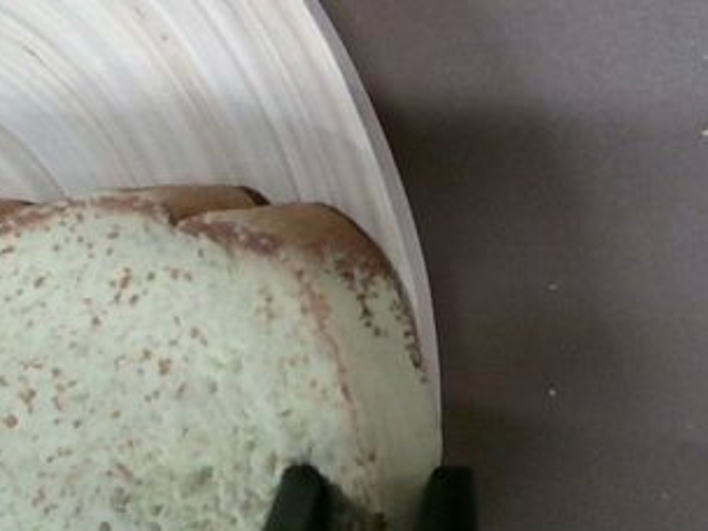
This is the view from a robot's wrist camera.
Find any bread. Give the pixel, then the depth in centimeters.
<105, 399>, 17.3cm

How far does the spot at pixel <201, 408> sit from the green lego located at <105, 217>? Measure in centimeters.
No green lego visible.

